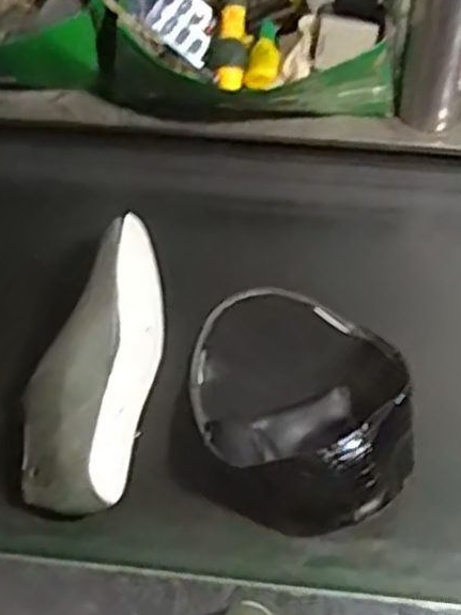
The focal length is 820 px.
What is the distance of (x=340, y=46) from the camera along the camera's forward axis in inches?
33.66

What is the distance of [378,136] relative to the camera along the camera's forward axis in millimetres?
926

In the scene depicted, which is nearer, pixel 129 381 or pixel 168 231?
pixel 129 381

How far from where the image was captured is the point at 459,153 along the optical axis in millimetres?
920

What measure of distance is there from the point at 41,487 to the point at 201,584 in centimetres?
15.1

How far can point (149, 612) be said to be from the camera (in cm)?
59.0

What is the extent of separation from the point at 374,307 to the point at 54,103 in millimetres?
476

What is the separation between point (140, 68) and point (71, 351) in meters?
0.35

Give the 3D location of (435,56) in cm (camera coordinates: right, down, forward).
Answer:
(21.2, -25.9, 83.8)

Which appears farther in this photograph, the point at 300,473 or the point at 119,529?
the point at 119,529

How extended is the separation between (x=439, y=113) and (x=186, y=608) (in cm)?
58.3

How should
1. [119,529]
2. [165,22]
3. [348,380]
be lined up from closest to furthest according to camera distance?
[119,529] → [348,380] → [165,22]

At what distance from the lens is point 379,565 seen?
2.102 feet

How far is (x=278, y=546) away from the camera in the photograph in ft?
2.11

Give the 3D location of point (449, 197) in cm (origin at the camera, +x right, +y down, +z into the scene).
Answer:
(25.5, -12.8, 94.9)

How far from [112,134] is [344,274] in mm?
324

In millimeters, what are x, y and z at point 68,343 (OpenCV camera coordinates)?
(-136, 31, 700)

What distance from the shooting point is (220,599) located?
1.952 feet

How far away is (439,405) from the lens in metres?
1.01

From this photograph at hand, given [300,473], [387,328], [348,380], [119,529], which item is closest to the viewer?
[300,473]

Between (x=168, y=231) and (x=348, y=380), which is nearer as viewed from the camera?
(x=348, y=380)

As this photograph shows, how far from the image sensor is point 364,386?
722 millimetres

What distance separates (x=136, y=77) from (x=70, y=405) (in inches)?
15.99
